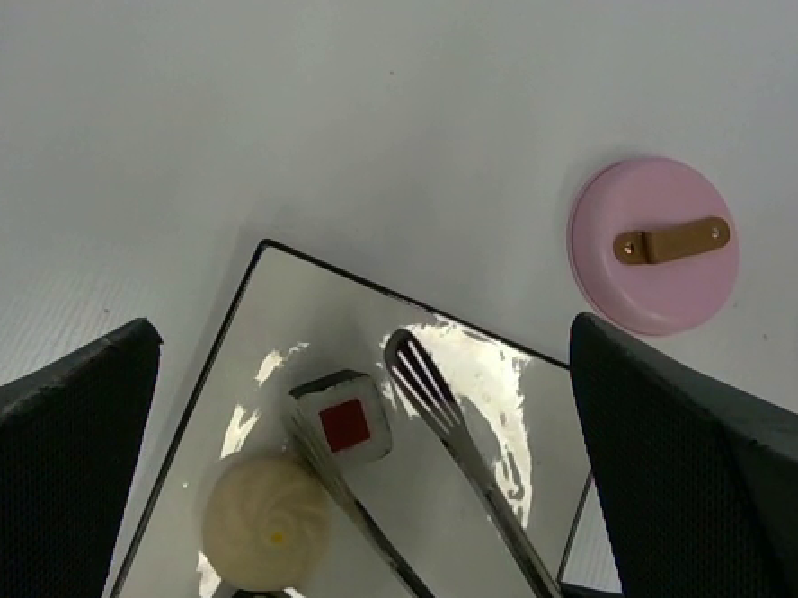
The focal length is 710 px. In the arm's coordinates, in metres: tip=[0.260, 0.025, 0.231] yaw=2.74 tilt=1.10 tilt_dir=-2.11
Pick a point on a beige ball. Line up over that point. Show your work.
Beige ball: at (268, 510)
Going straight down, the gripper lands at: (249, 365)
Gap right in the image ~ 0.008 m
Gap up in the image ~ -0.065 m
Image right, in the arm's axes = (cos(yaw), sin(yaw)) = (cos(2.74), sin(2.74)) = (-0.920, 0.391)
Image up, in the arm's axes = (-sin(yaw), cos(yaw)) = (-0.391, -0.920)
Move = gap right * image right + gap up * image up = 0.008 * (-0.920, 0.391) + (-0.065) * (-0.391, -0.920) = (0.018, 0.063) m
Target = tip + move = (0.260, 0.025) + (0.018, 0.063) = (0.278, 0.088) m
Distance to move = sqrt(0.018**2 + 0.063**2) = 0.066 m
Lined up before moving (within 0.02 m)? 0.066 >= 0.02, so no
